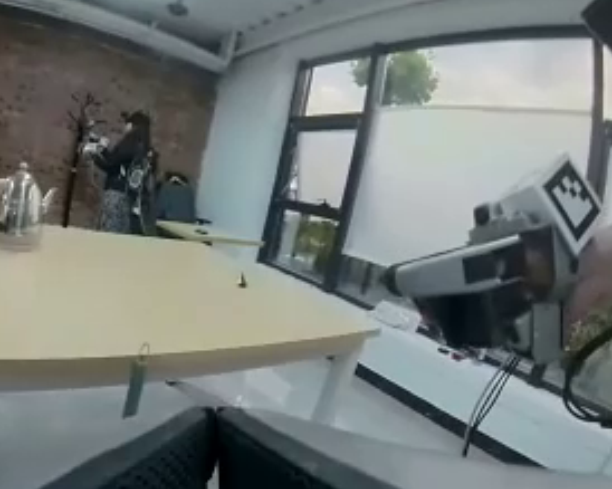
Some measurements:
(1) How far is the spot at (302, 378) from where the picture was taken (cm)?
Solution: The depth is 208.2 cm.
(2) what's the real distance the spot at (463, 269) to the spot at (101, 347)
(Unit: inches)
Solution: Around 18.3 in.
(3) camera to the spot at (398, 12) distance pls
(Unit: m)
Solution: Close to 2.431 m.
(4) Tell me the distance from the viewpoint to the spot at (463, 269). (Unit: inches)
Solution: The depth is 10.3 in.
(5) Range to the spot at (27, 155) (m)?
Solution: The camera is 2.411 m from the spot at (27, 155).
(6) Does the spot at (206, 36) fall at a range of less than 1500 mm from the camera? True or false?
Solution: false
